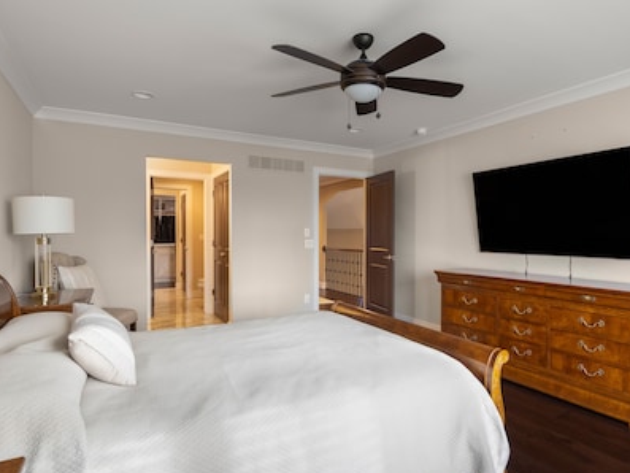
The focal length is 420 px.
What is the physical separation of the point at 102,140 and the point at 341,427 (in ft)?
13.6

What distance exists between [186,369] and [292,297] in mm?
3661

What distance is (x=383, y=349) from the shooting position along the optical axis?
88.7 inches

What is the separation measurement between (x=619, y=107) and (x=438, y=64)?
1600 millimetres

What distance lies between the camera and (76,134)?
14.7 feet

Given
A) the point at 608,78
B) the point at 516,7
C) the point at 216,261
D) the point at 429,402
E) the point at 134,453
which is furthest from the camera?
the point at 216,261

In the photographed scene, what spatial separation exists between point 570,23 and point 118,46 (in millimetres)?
2906

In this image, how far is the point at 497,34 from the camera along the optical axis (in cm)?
256

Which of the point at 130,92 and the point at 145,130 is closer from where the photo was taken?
the point at 130,92

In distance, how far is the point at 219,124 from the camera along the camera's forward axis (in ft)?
15.7

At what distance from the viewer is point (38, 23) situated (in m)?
2.59

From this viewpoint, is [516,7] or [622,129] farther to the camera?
[622,129]

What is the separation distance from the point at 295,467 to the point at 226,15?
7.68 ft

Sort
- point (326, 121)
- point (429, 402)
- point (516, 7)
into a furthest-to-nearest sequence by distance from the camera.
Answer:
point (326, 121), point (516, 7), point (429, 402)

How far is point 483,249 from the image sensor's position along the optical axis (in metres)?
4.36

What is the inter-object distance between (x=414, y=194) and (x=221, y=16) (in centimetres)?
355

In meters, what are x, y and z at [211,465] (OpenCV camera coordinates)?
(-0.34, 0.78, 1.47)

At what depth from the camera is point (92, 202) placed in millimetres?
4570

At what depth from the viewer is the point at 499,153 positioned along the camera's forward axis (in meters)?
4.24

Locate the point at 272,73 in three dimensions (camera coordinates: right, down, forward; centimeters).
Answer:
(-32, -127, 325)

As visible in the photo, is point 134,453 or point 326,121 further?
point 326,121

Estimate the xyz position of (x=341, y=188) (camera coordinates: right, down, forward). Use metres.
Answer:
(0.60, -1.02, 8.67)

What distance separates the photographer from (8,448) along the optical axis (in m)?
1.26
